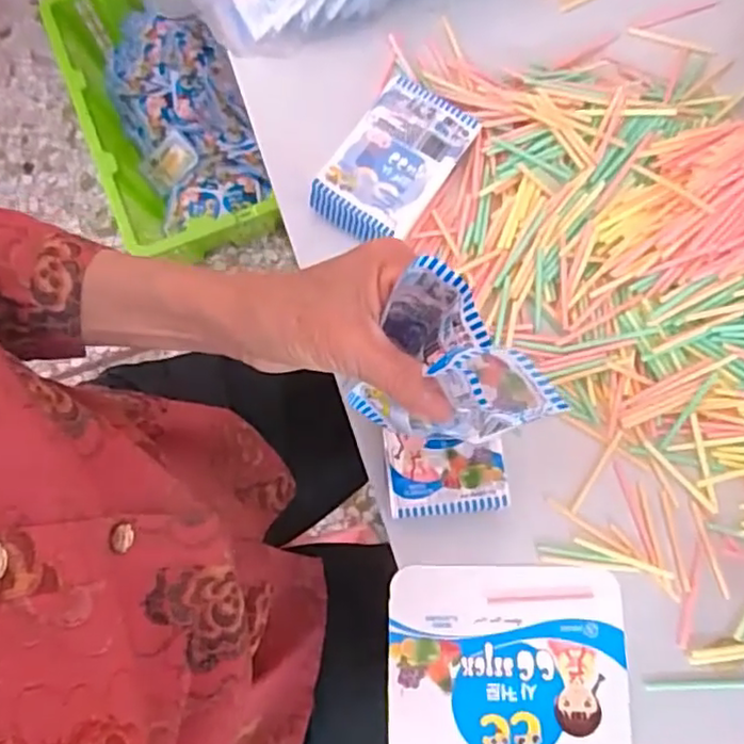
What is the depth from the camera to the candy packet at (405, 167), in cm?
44.8
